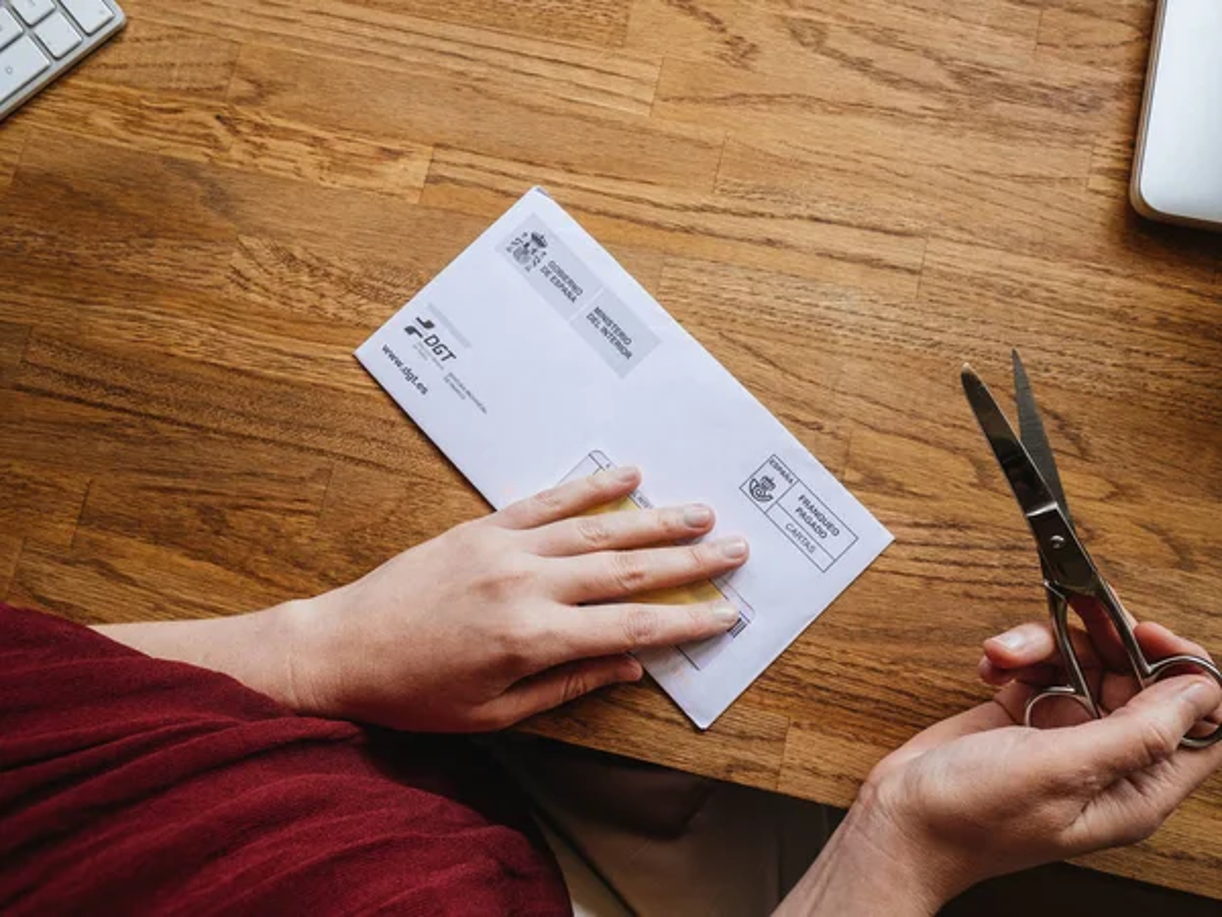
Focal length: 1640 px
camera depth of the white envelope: 70.6 cm
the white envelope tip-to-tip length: 22.0 cm
